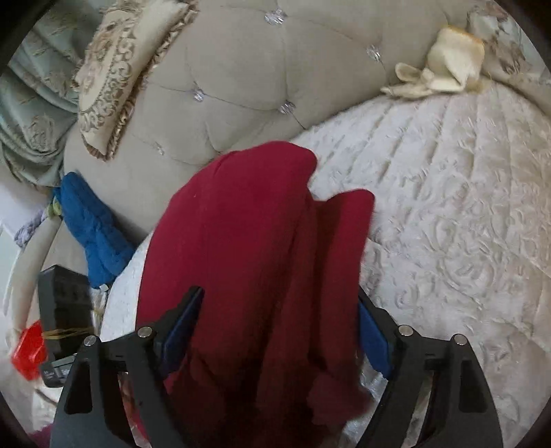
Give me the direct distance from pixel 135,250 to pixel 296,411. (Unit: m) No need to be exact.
0.77 m
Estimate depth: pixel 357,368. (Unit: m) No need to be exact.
0.08 m
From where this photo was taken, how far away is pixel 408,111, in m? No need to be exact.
0.16 m
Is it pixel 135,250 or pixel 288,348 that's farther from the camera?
Pixel 135,250
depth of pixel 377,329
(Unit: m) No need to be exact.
0.07 m
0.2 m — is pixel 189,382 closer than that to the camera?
Yes
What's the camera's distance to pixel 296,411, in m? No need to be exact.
0.07 m
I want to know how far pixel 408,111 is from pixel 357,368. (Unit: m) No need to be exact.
0.22 m
